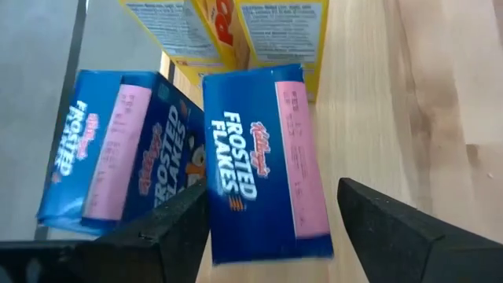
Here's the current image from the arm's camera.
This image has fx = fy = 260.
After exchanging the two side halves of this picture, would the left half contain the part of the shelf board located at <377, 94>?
Yes
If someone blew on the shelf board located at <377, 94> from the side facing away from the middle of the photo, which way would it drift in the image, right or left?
Left
